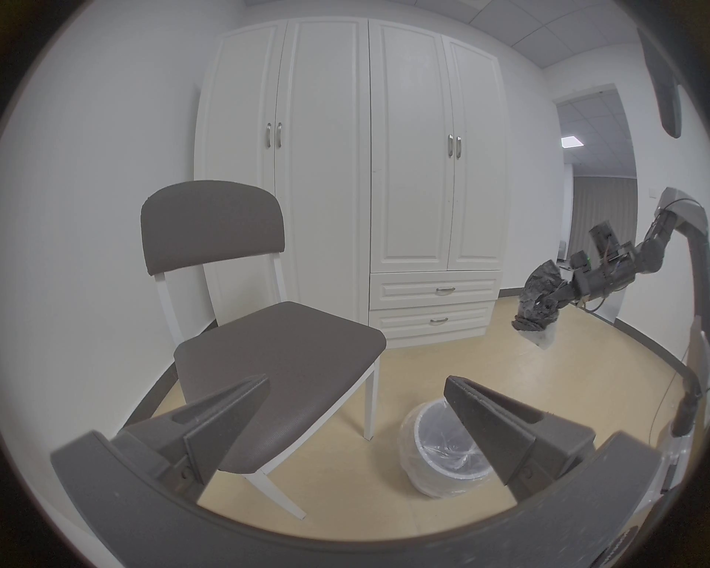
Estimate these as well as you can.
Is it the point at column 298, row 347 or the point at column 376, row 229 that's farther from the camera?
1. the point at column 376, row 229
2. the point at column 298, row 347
1. the point at column 376, row 229

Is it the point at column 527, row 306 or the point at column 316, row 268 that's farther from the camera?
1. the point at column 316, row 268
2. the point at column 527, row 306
1. the point at column 316, row 268

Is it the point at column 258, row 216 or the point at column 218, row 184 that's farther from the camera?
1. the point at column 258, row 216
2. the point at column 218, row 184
1. the point at column 258, row 216

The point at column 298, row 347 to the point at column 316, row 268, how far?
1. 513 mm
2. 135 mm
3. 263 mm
1. 513 mm

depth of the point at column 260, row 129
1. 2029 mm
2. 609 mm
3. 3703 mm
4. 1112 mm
2. 609 mm

